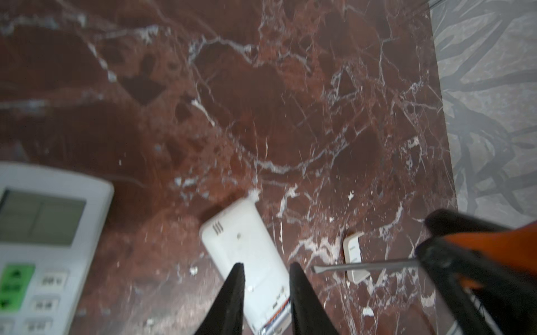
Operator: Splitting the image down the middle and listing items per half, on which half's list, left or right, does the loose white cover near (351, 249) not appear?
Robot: Left
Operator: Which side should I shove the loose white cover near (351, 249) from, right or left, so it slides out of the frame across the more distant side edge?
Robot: Right
